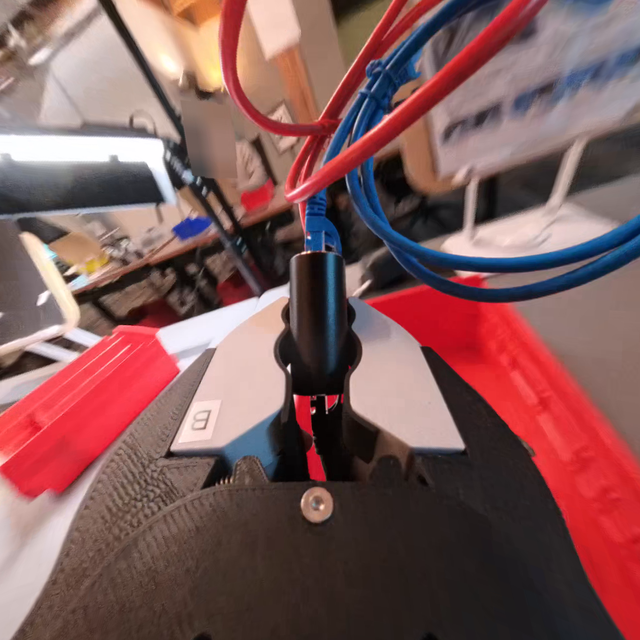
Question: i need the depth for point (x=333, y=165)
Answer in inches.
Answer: 3.3 in

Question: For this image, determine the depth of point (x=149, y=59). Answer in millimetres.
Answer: 3499 mm

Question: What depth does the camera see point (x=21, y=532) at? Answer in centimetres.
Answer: 40.1 cm

